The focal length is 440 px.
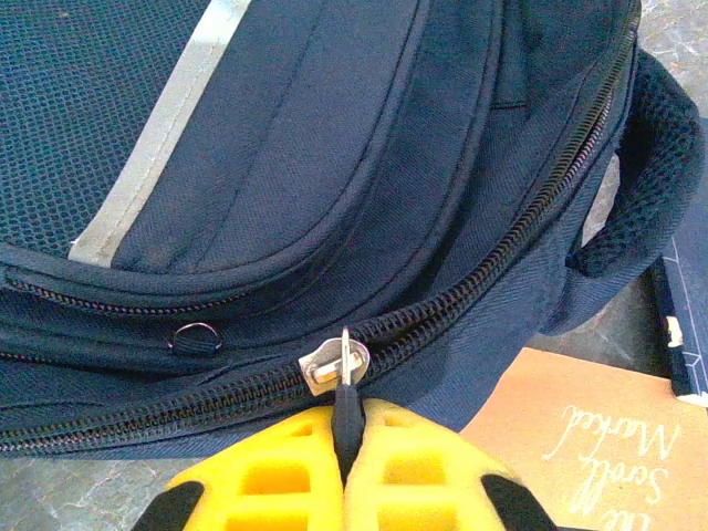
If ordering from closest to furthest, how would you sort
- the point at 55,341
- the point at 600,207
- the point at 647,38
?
1. the point at 55,341
2. the point at 600,207
3. the point at 647,38

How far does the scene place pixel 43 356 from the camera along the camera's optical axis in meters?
0.12

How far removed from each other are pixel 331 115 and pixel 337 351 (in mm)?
84

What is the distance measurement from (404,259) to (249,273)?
0.05m

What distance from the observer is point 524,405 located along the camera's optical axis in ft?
0.56

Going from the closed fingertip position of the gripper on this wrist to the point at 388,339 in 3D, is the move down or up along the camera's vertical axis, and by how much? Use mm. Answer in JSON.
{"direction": "up", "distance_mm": 20}

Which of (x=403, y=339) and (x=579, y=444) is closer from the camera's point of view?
(x=403, y=339)

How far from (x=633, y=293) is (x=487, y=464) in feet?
0.67

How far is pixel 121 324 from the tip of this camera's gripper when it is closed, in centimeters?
6.9

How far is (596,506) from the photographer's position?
0.17 meters

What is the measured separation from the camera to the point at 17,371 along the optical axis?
0.12 metres

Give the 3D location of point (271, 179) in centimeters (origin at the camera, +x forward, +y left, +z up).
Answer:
(12.9, 2.3, 2.6)

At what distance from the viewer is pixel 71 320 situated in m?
0.12

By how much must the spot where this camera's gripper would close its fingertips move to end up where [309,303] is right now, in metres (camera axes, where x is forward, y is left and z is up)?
(0.037, 0.013, 0.024)

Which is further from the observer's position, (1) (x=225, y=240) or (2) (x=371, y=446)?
(1) (x=225, y=240)

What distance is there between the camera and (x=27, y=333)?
0.12 m

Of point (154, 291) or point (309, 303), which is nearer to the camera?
point (154, 291)

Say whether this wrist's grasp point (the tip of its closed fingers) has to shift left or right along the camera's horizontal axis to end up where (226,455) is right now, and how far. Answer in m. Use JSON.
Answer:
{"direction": "left", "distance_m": 0.021}

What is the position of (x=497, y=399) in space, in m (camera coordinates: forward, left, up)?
(0.167, -0.057, -0.051)

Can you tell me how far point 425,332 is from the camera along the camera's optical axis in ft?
0.30

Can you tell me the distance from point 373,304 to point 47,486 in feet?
0.42

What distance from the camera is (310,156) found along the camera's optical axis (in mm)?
132

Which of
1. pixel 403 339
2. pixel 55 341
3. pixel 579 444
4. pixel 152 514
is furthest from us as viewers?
pixel 579 444

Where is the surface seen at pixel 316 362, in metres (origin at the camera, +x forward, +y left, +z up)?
(0.082, 0.006, -0.018)

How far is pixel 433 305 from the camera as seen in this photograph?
0.300 feet

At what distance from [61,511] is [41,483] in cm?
1.2

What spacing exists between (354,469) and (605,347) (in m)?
0.19
